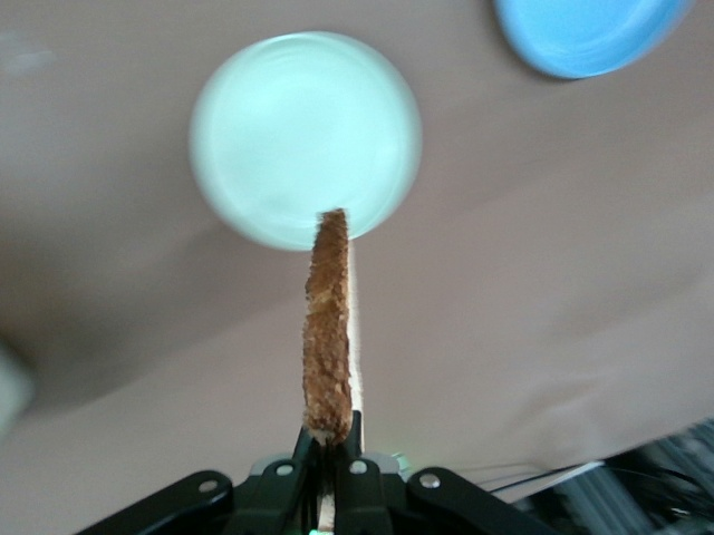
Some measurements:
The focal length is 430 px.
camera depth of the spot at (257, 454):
0.612 meters
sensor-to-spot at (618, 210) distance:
0.530 meters
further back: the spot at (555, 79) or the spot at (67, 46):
The spot at (555, 79)
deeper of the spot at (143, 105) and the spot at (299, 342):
The spot at (299, 342)
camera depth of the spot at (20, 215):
0.406 meters
